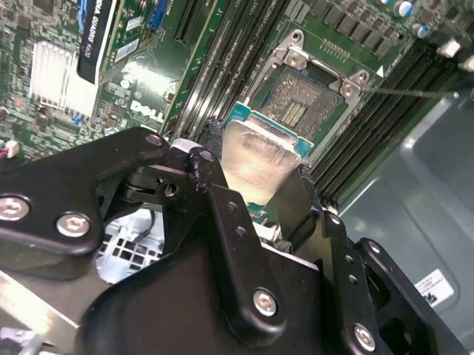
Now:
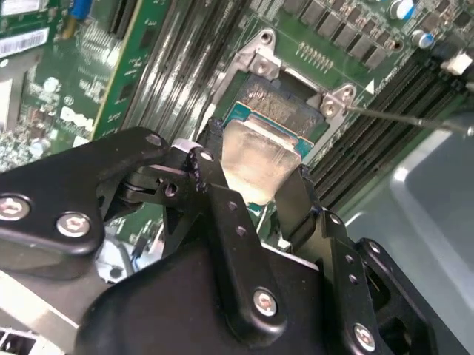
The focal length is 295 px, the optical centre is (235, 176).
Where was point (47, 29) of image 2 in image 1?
[138, 38]
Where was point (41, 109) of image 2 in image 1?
[116, 103]
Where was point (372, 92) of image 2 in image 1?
[382, 75]
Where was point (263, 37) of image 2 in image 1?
[294, 36]
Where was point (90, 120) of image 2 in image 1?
[153, 111]
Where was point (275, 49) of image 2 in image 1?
[304, 45]
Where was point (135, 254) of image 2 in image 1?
hidden
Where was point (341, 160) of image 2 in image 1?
[358, 133]
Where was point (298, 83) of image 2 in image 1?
[322, 71]
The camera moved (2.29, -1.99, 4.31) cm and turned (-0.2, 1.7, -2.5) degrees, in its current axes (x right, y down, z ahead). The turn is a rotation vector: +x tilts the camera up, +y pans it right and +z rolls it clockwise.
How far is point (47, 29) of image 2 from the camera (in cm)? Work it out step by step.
Same point in image 1: (138, 38)
Lens distortion: small
Corrected for the turn = (138, 38) rotated by (0.2, -1.7, 2.5) degrees = (134, 31)
Disparity in x = 134 - 47 = 87 px
Pixels from centre = 134 - 235 = -101 px
Depth = (focal length * move right - pixels from centre * move ahead) / disparity = (295 * 2.29 - (-101) * 4.31) / 87 = (675.55 - (-435.31)) / 87 = 1110.86 / 87 = 12.8 cm
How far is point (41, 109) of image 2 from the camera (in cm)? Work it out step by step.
Same point in image 1: (116, 103)
Lens distortion: small
Corrected for the turn = (116, 103) rotated by (0.2, -1.7, 2.5) degrees = (109, 96)
Disparity in x = 109 - 41 = 68 px
Pixels from centre = 109 - 235 = -126 px
Depth = (focal length * move right - pixels from centre * move ahead) / disparity = (295 * 2.29 - (-126) * 4.31) / 68 = (675.55 - (-543.06)) / 68 = 1218.61 / 68 = 17.9 cm
